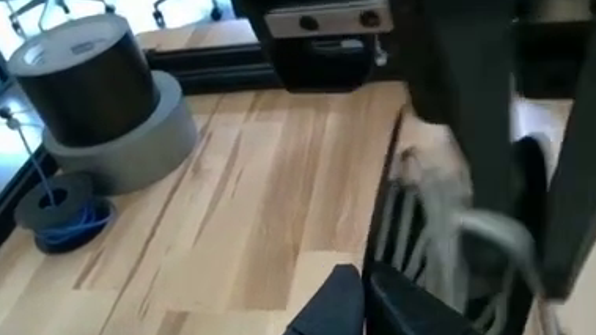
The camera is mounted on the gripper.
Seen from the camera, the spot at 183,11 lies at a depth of 302 cm.
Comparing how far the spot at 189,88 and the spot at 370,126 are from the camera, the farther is the spot at 189,88.
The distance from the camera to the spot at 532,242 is 11 cm.
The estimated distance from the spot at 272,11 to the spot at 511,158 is 9 cm.
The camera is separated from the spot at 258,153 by 49 cm.
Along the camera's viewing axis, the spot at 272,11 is 16 cm out.
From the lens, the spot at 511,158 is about 12 cm away.
